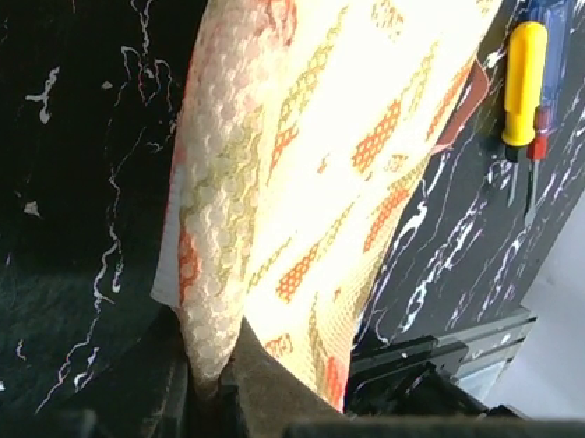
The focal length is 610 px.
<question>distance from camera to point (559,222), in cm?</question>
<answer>Approx. 62.5 centimeters.</answer>
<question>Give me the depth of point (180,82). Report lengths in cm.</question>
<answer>Approx. 19.5 centimeters.</answer>
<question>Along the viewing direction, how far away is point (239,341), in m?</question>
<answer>Approx. 0.109 meters.</answer>
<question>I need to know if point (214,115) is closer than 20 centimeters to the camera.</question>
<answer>Yep.</answer>
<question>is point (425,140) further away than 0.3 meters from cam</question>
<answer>Nope.</answer>
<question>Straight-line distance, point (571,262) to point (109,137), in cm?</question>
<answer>Approx. 62.8 centimeters.</answer>
